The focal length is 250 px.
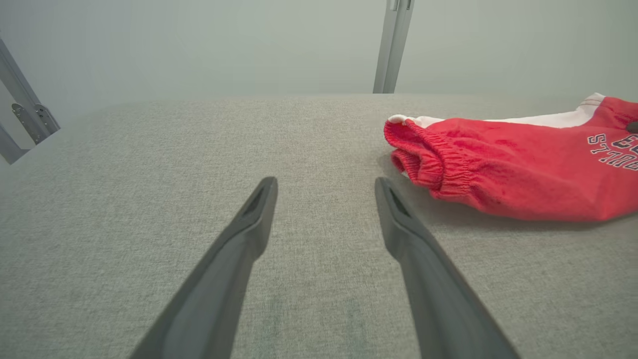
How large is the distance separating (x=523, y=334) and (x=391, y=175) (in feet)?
0.460

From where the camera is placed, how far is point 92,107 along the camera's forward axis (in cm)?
61.6

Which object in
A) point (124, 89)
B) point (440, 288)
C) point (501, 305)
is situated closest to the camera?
point (440, 288)

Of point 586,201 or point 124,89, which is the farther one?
point 124,89

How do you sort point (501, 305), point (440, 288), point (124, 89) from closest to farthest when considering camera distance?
point (440, 288) → point (501, 305) → point (124, 89)

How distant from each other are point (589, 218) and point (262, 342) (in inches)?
10.25

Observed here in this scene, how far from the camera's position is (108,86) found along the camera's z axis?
0.589 metres

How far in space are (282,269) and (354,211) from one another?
2.81 inches

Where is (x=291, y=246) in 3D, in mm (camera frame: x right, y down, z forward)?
(-19, 51, 171)

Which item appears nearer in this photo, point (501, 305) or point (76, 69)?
point (501, 305)

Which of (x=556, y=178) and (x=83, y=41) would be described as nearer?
(x=556, y=178)

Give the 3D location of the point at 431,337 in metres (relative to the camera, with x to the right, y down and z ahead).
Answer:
(0.028, 0.041, 0.060)

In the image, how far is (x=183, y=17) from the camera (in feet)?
1.703

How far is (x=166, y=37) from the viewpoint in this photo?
54.0 centimetres

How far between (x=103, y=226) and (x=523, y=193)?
12.47 inches

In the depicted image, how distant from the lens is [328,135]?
0.906 feet

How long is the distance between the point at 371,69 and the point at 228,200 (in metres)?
0.606

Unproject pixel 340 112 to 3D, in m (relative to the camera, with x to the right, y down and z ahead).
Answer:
(0.028, -0.081, 0.325)

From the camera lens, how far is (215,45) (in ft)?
1.876

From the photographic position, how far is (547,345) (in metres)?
0.132

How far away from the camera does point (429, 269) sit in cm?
7.0

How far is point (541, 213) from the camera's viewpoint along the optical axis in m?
0.181

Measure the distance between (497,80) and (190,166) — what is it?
898 millimetres
